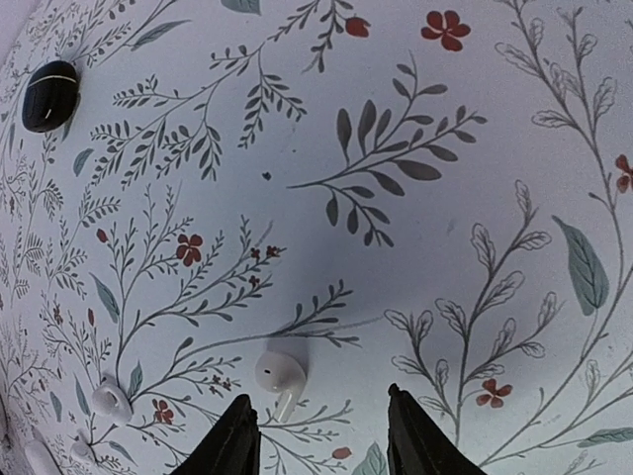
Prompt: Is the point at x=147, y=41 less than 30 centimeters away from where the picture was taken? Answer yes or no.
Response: Yes.

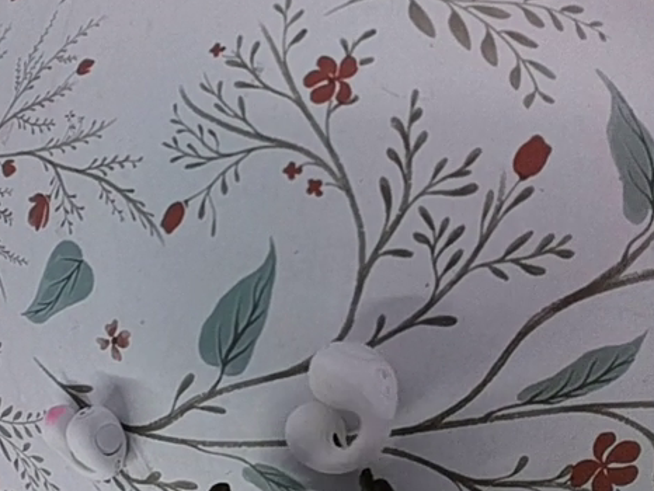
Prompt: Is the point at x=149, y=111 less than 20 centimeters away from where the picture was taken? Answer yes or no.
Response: Yes.

